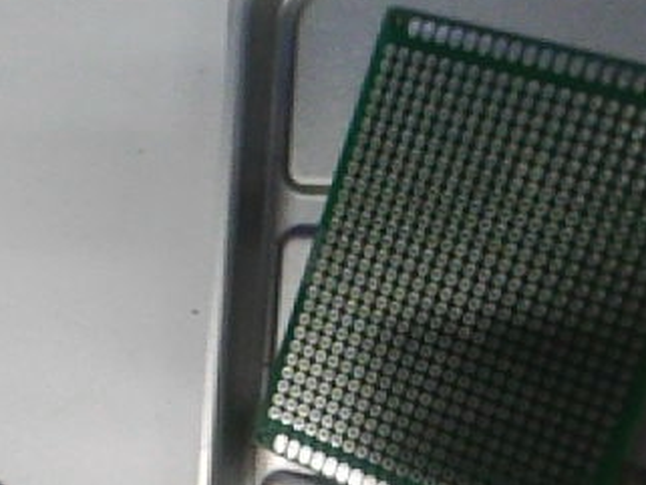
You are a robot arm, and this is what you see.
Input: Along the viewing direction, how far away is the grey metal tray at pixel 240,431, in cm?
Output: About 17.9 centimetres
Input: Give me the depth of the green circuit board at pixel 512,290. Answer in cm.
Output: About 16.2 centimetres
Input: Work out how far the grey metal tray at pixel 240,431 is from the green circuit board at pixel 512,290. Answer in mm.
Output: About 55 millimetres
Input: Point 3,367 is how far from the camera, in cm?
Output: About 20.7 centimetres
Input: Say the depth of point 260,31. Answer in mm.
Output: About 180 millimetres
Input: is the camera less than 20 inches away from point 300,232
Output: Yep
